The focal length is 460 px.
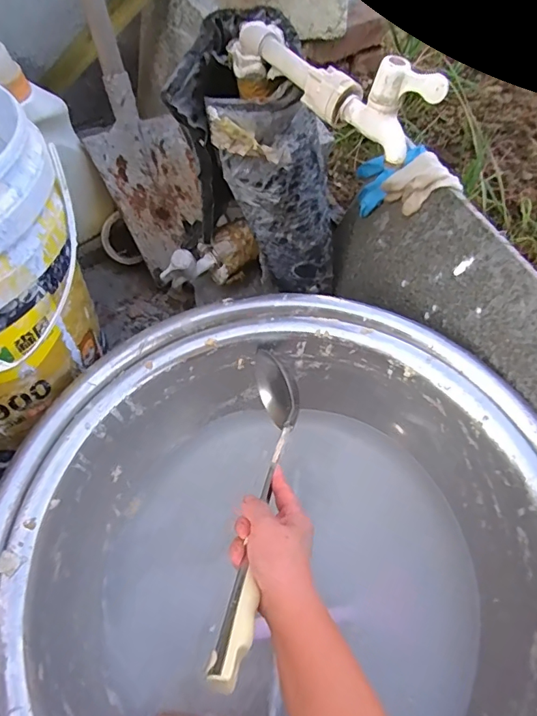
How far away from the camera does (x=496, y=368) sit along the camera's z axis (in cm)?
56.0

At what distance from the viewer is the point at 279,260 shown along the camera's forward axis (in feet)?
2.13

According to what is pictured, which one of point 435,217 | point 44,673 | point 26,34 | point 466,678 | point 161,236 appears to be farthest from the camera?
point 26,34

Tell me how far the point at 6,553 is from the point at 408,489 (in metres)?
0.47

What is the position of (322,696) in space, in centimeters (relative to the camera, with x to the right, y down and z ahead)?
(3.6, 22.6, 30.7)

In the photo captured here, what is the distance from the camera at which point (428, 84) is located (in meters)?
0.36

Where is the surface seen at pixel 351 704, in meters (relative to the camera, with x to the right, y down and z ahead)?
(0.054, 0.225, 0.298)

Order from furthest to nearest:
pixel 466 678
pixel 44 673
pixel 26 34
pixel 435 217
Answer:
pixel 26 34, pixel 435 217, pixel 466 678, pixel 44 673

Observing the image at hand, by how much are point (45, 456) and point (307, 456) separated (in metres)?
0.33

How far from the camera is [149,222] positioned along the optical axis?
80.7 cm

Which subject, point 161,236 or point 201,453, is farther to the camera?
point 161,236

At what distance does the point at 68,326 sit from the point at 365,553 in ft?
1.51

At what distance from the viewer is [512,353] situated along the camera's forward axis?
543 mm

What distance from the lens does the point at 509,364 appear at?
547 mm

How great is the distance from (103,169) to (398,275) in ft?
1.61

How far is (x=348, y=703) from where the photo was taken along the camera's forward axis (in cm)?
29.9

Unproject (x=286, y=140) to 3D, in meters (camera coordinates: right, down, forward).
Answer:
(0.020, -0.242, 0.517)

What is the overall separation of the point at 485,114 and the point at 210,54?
0.70 metres

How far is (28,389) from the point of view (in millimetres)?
528

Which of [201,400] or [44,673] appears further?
[201,400]

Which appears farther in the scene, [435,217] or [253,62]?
[435,217]

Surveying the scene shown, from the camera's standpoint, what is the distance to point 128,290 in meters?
0.82

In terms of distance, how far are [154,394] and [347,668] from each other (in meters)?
0.37
